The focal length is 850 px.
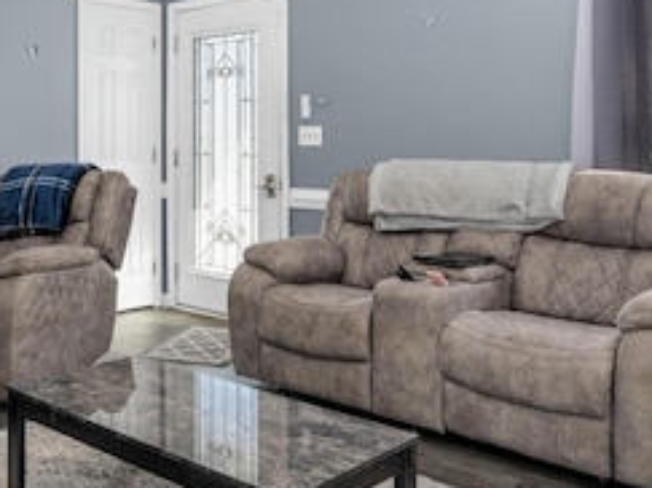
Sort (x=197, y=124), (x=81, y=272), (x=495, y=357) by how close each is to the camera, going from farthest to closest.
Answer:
(x=197, y=124) > (x=81, y=272) > (x=495, y=357)

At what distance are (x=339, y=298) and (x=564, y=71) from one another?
1567mm

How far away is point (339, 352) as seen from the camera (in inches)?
142

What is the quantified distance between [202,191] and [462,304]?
2626 millimetres

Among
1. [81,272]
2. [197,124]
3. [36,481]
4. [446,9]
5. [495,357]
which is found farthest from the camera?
[197,124]

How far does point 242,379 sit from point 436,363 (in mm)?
1060

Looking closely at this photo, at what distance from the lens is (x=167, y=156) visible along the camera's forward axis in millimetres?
5766

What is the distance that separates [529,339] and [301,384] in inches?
41.1

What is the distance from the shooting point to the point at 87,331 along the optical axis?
383 centimetres

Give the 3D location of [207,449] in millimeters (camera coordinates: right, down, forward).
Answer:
(-300, 504, 2106)

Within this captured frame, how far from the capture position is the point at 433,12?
459 cm

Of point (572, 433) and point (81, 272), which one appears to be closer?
point (572, 433)

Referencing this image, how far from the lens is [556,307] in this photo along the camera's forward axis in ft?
12.2

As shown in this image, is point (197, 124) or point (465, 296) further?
point (197, 124)

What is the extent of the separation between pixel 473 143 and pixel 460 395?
5.34 ft

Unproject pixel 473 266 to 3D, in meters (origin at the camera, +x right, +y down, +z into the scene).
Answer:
(0.59, 0.09, 3.72)

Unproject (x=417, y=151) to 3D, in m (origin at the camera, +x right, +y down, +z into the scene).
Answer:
(0.46, -0.51, 4.71)

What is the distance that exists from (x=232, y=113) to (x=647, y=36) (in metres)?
2.52

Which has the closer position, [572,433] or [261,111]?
[572,433]

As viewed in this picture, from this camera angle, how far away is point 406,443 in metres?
2.27

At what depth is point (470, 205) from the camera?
3988 millimetres

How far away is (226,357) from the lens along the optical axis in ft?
14.7

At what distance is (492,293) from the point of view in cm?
371
